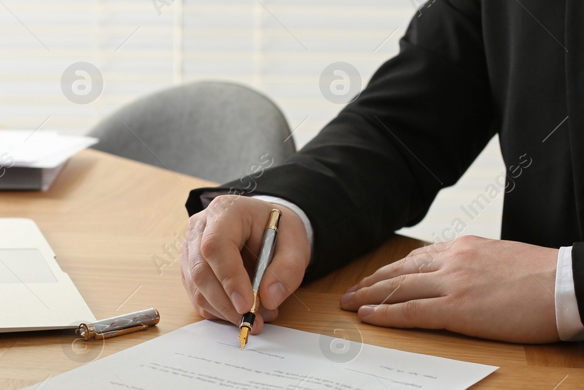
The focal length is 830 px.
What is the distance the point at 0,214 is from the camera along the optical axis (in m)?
1.25

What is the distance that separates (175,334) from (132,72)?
82.1 inches

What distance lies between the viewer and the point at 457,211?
114 inches

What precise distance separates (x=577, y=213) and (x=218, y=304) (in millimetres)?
576

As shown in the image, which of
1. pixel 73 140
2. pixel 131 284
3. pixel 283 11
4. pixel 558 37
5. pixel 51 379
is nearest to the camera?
pixel 51 379

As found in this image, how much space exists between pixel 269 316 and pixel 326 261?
0.16m

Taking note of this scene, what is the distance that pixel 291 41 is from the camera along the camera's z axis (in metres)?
2.77

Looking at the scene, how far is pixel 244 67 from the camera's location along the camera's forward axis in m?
2.79

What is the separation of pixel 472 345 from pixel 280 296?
20 cm

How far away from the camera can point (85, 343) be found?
0.79 meters

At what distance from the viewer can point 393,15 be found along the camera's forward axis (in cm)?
276

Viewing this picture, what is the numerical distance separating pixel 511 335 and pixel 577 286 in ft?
0.26

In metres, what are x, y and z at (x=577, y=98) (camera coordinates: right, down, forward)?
(0.37, -0.13, 1.13)

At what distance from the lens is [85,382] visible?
690mm

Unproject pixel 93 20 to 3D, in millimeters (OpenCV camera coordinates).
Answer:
(-660, -580, 2734)

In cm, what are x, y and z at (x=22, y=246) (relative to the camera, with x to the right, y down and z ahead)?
(-35, 7, 105)

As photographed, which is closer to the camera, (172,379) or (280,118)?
(172,379)

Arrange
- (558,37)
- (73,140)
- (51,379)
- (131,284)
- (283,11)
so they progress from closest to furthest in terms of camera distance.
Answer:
1. (51,379)
2. (131,284)
3. (558,37)
4. (73,140)
5. (283,11)

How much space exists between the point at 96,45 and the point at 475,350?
2.19 meters

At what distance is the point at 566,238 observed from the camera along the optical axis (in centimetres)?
120

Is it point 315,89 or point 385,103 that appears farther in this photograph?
point 315,89

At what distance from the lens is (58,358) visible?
2.45ft

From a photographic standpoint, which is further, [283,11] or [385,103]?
[283,11]
